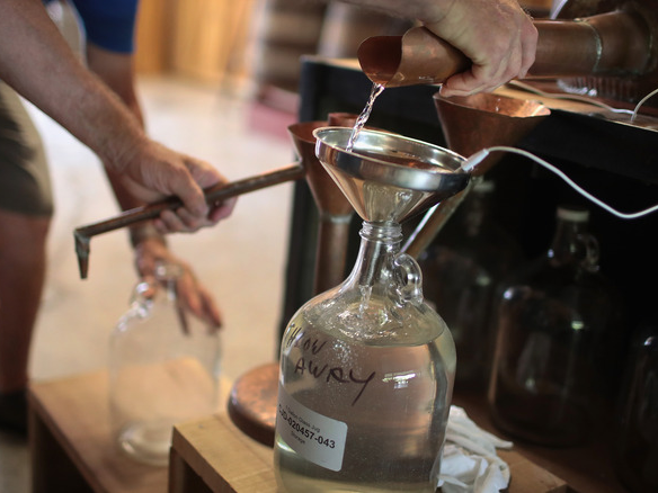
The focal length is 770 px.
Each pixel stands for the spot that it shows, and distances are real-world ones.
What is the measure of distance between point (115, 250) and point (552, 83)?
5.79 feet

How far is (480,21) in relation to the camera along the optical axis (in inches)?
26.3

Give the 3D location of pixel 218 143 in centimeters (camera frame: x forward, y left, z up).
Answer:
(390, 56, 52)

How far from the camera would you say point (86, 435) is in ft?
3.48

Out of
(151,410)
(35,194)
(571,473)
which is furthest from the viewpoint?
(35,194)

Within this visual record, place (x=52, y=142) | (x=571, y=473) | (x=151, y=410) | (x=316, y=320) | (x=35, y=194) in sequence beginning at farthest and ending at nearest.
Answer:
(x=52, y=142) > (x=35, y=194) > (x=151, y=410) > (x=571, y=473) > (x=316, y=320)

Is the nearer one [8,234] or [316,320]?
[316,320]

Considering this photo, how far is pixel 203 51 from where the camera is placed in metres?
5.75

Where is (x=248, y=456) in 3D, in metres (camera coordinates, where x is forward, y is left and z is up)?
(0.80, 0.08, -0.22)

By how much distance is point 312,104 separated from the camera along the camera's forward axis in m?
1.13

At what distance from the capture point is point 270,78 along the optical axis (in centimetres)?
420

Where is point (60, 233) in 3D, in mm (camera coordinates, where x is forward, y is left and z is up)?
(2575, 903, 44)

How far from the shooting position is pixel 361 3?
0.68 m

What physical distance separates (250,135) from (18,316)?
9.36 ft

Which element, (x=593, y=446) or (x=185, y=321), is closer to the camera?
(x=593, y=446)

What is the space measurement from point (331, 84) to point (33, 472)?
0.74 metres

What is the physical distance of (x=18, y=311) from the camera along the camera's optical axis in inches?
55.3

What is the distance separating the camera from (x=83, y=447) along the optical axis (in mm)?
1034

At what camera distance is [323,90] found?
112 cm

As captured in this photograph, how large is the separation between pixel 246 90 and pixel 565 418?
4594mm

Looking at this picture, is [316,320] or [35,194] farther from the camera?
[35,194]

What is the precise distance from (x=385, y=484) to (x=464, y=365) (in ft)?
1.62

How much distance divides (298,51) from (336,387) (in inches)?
144
